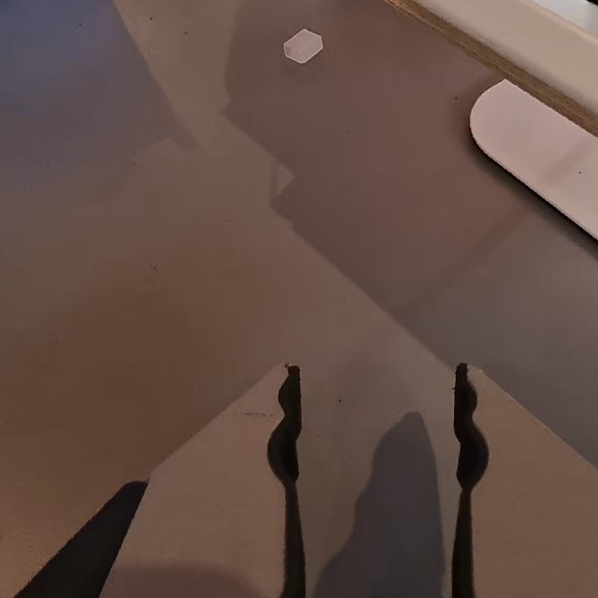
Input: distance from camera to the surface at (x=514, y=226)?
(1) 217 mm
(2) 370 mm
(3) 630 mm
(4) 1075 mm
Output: (1) 217 mm
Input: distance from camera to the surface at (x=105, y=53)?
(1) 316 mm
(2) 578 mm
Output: (1) 316 mm
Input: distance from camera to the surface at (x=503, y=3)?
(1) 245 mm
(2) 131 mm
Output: (2) 131 mm
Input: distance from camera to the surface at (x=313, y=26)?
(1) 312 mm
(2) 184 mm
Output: (1) 312 mm
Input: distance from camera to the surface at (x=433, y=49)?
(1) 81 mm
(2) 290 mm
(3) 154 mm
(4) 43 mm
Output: (2) 290 mm
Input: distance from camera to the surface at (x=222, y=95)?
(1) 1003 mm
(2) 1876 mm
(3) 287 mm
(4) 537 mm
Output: (3) 287 mm
